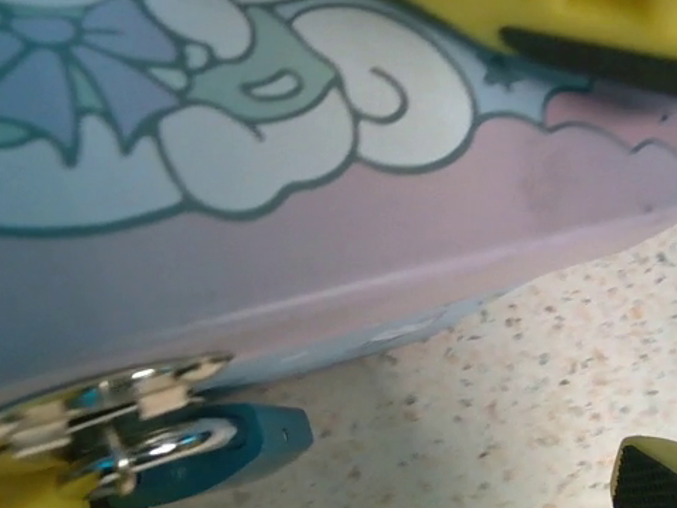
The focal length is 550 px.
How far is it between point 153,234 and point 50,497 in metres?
0.048

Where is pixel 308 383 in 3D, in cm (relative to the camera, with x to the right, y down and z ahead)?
(-0.6, 2.8, 11.9)

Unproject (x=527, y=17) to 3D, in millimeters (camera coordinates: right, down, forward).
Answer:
(17, -22, 50)

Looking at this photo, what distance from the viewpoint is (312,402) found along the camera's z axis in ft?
0.386

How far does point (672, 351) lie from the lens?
0.531 feet

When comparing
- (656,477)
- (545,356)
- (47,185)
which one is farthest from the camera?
(545,356)

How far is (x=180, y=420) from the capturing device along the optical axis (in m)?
0.070

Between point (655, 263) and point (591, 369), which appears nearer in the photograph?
point (591, 369)

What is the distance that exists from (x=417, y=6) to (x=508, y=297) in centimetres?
10.3

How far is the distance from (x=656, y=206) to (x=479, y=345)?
0.081m

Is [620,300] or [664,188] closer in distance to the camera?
[664,188]

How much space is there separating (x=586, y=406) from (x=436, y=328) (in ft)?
0.170

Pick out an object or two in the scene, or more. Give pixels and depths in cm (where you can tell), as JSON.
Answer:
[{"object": "cartoon tin", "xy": [383, 249], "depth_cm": 4.9}, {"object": "teal padlock", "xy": [222, 446]}]

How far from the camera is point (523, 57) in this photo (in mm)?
61

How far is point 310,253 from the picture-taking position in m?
0.047

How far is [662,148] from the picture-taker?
6.6cm

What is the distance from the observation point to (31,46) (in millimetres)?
47

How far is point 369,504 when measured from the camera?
11.3cm
